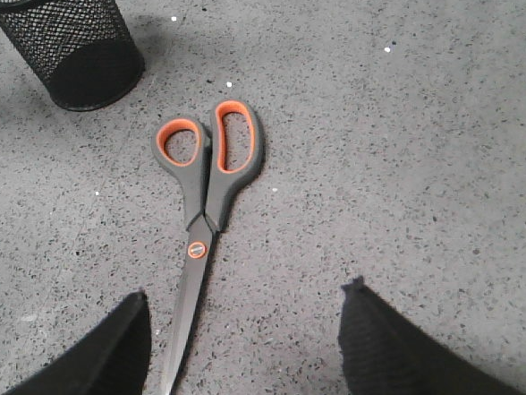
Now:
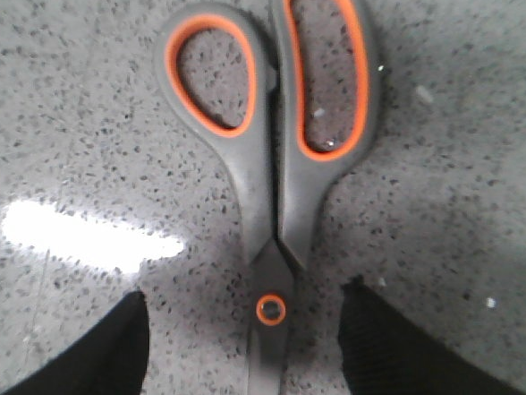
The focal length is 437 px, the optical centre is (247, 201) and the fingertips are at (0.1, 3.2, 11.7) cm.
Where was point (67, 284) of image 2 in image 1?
[83, 252]
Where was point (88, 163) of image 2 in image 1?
[110, 191]
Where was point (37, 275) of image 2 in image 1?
[68, 248]
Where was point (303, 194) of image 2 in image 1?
[218, 189]
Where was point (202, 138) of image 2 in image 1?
[170, 169]
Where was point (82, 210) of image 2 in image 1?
[101, 213]
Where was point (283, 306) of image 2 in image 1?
[203, 247]
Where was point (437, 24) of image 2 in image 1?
[295, 121]
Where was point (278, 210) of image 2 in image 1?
[206, 200]
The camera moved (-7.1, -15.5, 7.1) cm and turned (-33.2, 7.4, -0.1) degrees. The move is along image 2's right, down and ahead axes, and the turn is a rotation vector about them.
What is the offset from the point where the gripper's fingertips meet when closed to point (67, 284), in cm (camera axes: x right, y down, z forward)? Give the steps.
In image 1: (83, 252)
Lens distortion: small
Without the rotation = (83, 252) rotated by (33.2, -7.4, 0.1) degrees = (-10, -24)
Parallax in y = -24 - 284 = -308 px
Pixels from centre = -24 - 201 = -225 px
Depth = (focal length × move down - pixels from centre × move ahead) / parallax = (437 × (-15.5) - (-225) × 7.1) / (-308) = (-6773.5 - (-1597.5)) / (-308) = -5176 / (-308) = 16.8 cm
Right of the camera = (x - centre x) × depth / focal length = (67 - 247) × 16.8 / 437 = -6.9 cm
Down from the camera = (y - centre y) × depth / focal length = (284 - 201) × 16.8 / 437 = 3.2 cm
From the fingertips = (right, down, depth) - fingertips = (-6.9, 3.2, 16.8) - (0.1, 3.2, 11.7) = (-7.0, 0.0, 5.1) cm
Would closing now pinch that exact spot? no
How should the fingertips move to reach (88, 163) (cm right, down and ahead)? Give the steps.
In image 1: (110, 191)
Lens distortion: small
Without the rotation = (110, 191) rotated by (33.2, -7.4, 0.1) degrees = (5, -110)
Parallax in y = -110 - 163 = -273 px
Pixels from centre = -110 - 201 = -311 px
Depth = (focal length × move down - pixels from centre × move ahead) / parallax = (437 × (-15.5) - (-311) × 7.1) / (-273) = (-6773.5 - (-2208.1)) / (-273) = -4565.4 / (-273) = 16.7 cm
Right of the camera = (x - centre x) × depth / focal length = (88 - 247) × 16.7 / 437 = -6.1 cm
Down from the camera = (y - centre y) × depth / focal length = (163 - 201) × 16.7 / 437 = -1.5 cm
From the fingertips = (right, down, depth) - fingertips = (-6.1, -1.5, 16.7) - (0.1, 3.2, 11.7) = (-6.2, -4.7, 5.0) cm
Would closing now pinch that exact spot? no
